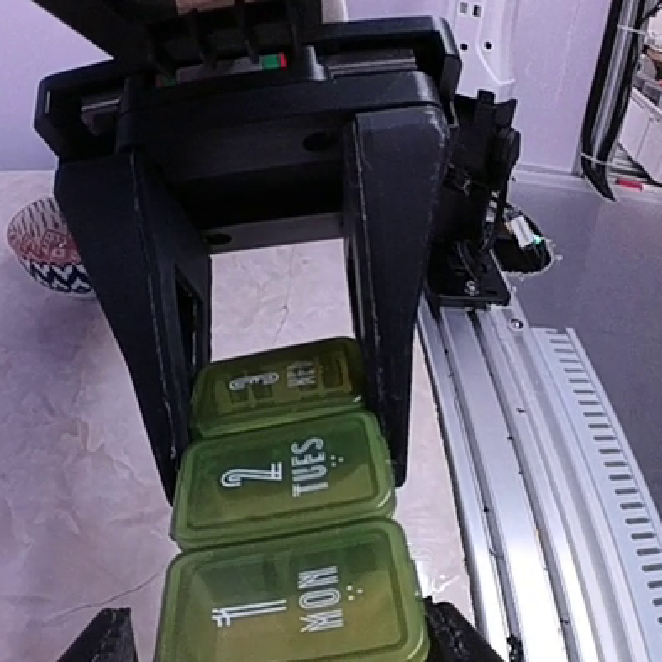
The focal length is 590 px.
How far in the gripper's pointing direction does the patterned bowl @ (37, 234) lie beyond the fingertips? 37.1 centimeters
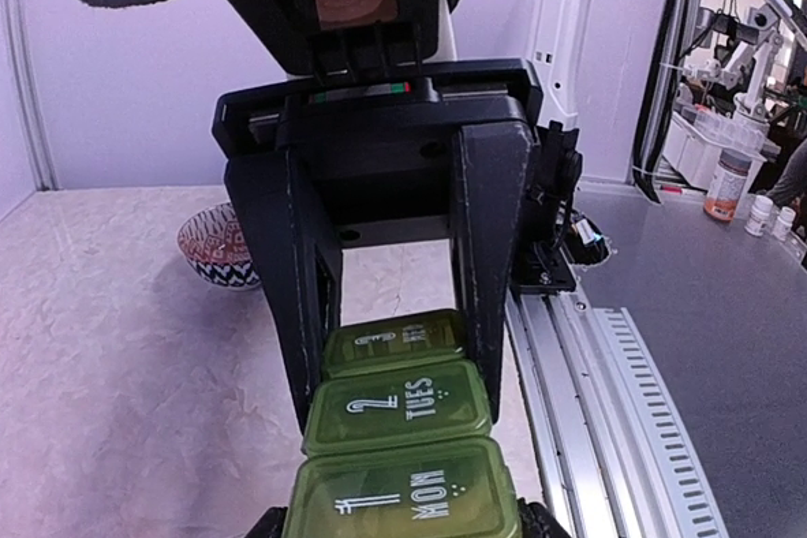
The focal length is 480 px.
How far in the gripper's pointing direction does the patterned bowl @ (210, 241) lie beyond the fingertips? 38.0 centimeters
